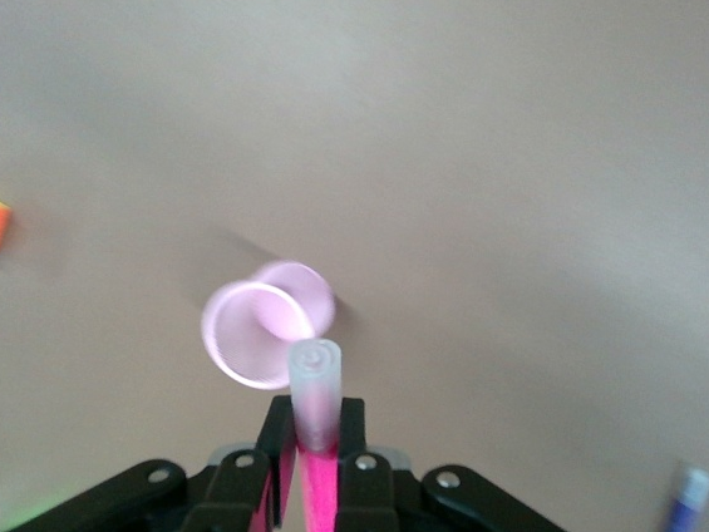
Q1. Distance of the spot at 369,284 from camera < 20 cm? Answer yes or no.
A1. no

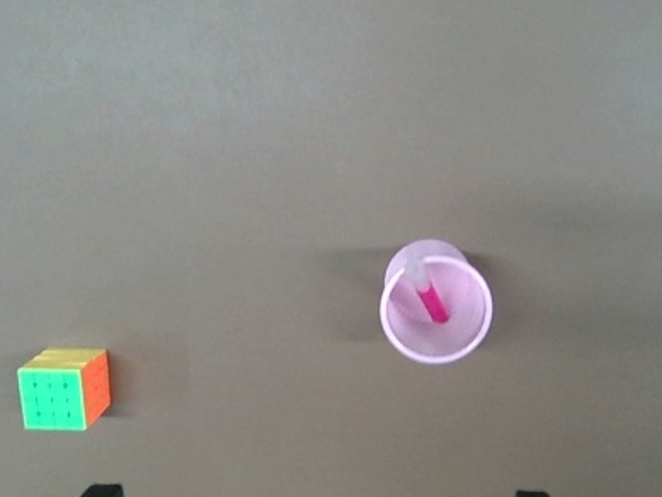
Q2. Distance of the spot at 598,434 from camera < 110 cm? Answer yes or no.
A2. yes

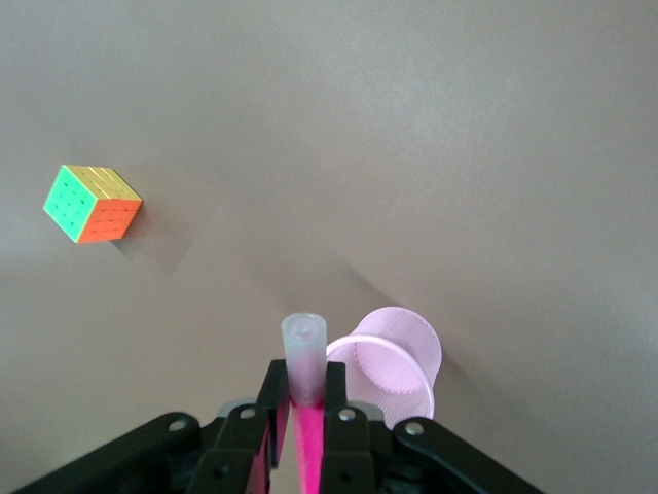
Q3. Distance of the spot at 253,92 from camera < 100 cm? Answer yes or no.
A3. yes

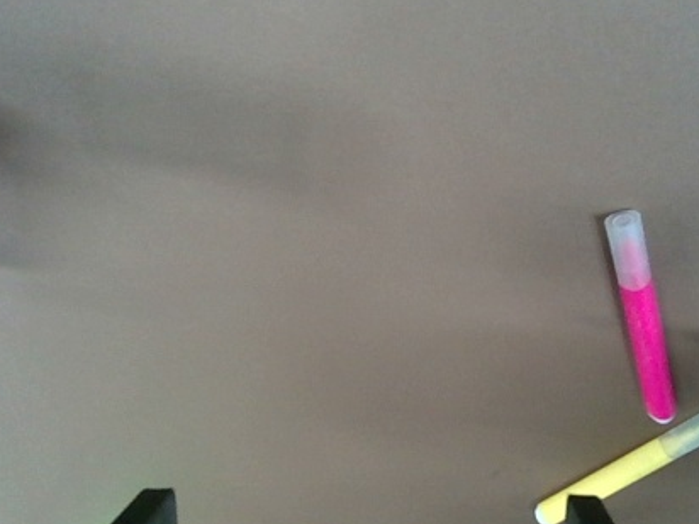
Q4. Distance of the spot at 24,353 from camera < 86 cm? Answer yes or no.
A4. yes

